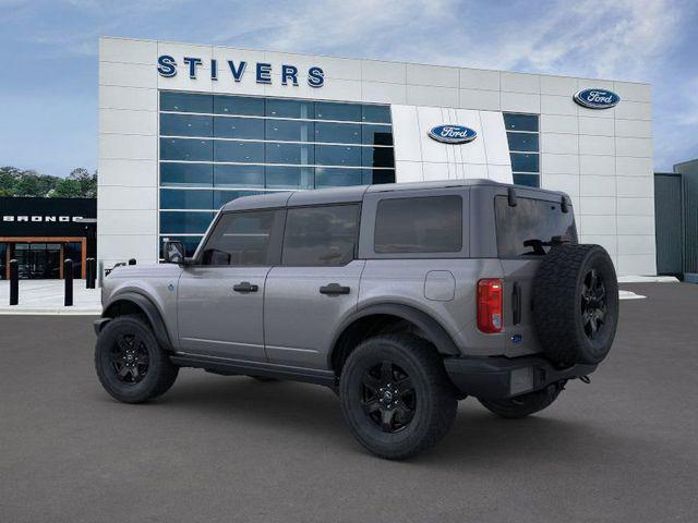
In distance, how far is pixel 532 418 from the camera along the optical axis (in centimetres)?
576

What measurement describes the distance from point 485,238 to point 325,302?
133 centimetres

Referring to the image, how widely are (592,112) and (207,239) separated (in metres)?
33.4

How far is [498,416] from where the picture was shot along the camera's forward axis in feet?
19.1

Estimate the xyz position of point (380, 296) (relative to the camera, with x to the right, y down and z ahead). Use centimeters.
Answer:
(22, 25, 462)

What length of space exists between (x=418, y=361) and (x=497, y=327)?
581 millimetres

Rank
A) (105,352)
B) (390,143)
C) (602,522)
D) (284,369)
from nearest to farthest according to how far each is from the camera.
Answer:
1. (602,522)
2. (284,369)
3. (105,352)
4. (390,143)

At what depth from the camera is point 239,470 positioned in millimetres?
4328

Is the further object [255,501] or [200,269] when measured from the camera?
[200,269]

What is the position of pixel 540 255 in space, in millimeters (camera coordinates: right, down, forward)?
(1415, -44, 4758)

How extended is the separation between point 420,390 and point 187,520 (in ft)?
5.58

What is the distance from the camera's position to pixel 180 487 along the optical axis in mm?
3977

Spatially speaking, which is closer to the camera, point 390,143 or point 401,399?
point 401,399

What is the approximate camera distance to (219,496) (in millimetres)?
3830

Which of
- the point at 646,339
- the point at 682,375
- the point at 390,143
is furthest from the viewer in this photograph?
the point at 390,143

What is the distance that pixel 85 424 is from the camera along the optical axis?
5508 millimetres

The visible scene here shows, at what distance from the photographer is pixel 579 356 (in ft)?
14.6

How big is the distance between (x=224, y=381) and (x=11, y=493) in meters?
3.70

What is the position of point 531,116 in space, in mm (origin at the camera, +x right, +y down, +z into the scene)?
(9663, -7701, 34031)

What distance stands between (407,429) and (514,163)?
101 ft

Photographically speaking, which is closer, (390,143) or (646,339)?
(646,339)

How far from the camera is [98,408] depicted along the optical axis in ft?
20.1

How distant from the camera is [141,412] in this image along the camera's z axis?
19.7ft
